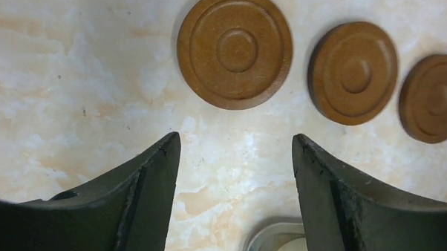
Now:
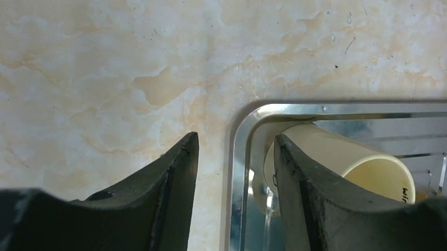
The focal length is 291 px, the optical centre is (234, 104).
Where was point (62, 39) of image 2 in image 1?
hidden
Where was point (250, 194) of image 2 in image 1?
out of view
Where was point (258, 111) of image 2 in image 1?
[271, 228]
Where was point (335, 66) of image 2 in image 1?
hidden
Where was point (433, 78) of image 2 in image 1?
hidden
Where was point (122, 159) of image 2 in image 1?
out of view
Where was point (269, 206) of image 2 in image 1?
out of view
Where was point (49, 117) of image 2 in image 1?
hidden
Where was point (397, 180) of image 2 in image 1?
out of view
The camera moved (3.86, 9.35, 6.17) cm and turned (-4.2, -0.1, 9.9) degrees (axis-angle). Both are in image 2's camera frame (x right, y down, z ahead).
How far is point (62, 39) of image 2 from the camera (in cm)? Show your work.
Match in image 1: hidden, so can't triangulate
Estimated depth ≈ 20.5 cm
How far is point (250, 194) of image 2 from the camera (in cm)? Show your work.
Match in image 1: out of view, so can't triangulate
Estimated depth ≈ 27.7 cm
